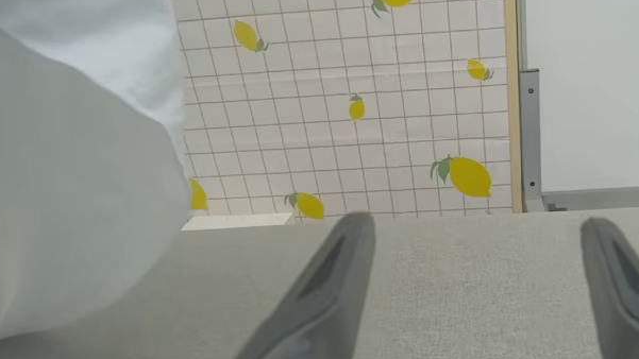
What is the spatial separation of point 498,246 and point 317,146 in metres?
0.647

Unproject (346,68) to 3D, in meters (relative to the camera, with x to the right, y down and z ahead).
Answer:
(0.051, -0.201, 0.978)

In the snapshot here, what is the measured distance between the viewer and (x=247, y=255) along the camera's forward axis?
0.508m

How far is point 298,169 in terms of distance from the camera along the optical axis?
42.79 inches

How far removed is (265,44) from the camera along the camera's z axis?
1.003m

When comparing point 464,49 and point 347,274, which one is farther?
point 464,49

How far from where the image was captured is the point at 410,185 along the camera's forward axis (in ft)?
3.392

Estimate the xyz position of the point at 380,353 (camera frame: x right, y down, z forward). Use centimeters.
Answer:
(3.9, 11.3, 34.1)

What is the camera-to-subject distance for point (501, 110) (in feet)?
3.040

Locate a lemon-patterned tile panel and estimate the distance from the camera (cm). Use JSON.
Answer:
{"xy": [352, 77], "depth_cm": 98.1}

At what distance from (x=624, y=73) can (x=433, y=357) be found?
0.915m

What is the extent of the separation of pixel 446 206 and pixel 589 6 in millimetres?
493

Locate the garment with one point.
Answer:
(66, 100)

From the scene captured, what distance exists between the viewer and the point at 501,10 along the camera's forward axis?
0.862m

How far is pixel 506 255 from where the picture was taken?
42.1 centimetres

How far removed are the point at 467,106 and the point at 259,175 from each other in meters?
0.439

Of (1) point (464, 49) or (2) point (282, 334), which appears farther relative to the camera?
(1) point (464, 49)

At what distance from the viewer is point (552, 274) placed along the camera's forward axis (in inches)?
14.95

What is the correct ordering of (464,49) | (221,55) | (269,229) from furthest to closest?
(221,55)
(464,49)
(269,229)
